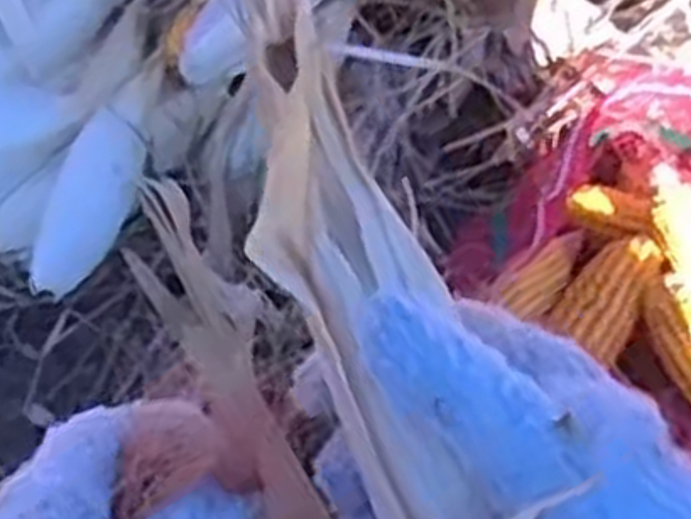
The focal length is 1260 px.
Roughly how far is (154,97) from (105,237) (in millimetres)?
103

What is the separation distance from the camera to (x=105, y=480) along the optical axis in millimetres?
352

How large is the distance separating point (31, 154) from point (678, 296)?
1.366ft

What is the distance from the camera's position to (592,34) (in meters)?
0.866

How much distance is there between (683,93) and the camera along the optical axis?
847 millimetres

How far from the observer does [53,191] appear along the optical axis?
77.7 cm

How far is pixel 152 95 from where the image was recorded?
0.790 meters

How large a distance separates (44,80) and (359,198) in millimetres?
477

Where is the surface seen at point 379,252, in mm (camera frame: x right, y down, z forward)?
(10, -2, 386)

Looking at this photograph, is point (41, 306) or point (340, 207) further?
point (41, 306)

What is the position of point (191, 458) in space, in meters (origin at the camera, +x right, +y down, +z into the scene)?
(-0.044, 0.058, 0.358)

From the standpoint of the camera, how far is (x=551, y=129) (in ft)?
2.924

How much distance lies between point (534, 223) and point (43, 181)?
1.003ft

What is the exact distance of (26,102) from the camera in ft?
2.646

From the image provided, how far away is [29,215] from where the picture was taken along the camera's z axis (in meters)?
0.778

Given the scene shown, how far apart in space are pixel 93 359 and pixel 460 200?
0.270 m

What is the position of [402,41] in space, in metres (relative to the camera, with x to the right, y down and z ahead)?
(0.036, -0.140, 0.834)

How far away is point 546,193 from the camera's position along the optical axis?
2.612ft

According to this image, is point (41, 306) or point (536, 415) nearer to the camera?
point (536, 415)

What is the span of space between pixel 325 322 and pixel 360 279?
18mm

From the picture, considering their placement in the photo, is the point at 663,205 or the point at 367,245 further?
the point at 663,205
